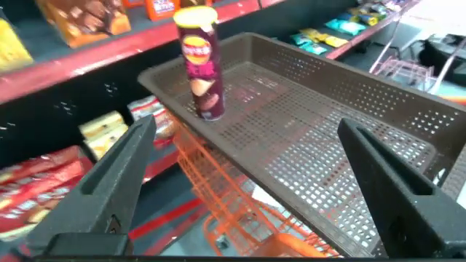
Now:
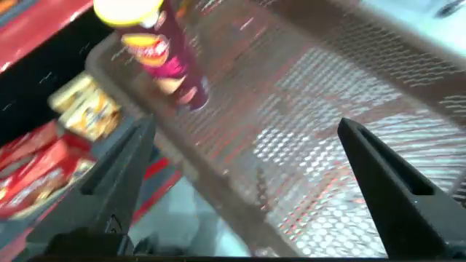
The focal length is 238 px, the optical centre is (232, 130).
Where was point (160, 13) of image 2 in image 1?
[212, 28]
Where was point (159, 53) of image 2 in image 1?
[204, 53]
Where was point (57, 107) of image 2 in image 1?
[85, 133]
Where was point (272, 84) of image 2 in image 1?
[276, 109]
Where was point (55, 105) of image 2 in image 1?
[85, 131]
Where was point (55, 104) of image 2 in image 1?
[85, 130]
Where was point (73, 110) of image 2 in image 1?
[99, 136]
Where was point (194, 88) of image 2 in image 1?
[217, 96]
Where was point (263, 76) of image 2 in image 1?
[269, 104]
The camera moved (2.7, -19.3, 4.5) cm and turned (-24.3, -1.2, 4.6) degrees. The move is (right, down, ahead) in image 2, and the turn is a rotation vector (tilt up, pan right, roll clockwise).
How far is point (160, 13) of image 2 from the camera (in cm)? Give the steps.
In image 1: (212, 28)
Lens distortion: small
Corrected for the turn = (212, 28) rotated by (24.3, 1.2, -4.6) degrees = (195, -126)
Parallax in y = -126 - 13 = -139 px
Pixels from centre = -126 - 130 = -256 px
Depth = (focal length * move down - pixels from centre * move ahead) / parallax = (238 * (-19.3) - (-256) * 4.5) / (-139) = (-4593.4 - (-1152)) / (-139) = -3441.4 / (-139) = 24.8 cm
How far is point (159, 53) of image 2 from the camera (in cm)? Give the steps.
In image 1: (204, 53)
Lens distortion: small
Corrected for the turn = (204, 53) rotated by (24.3, 1.2, -4.6) degrees = (189, -82)
Parallax in y = -82 - 53 = -135 px
Pixels from centre = -82 - 130 = -212 px
Depth = (focal length * move down - pixels from centre * move ahead) / parallax = (238 * (-19.3) - (-212) * 4.5) / (-135) = (-4593.4 - (-954)) / (-135) = -3639.4 / (-135) = 27.0 cm
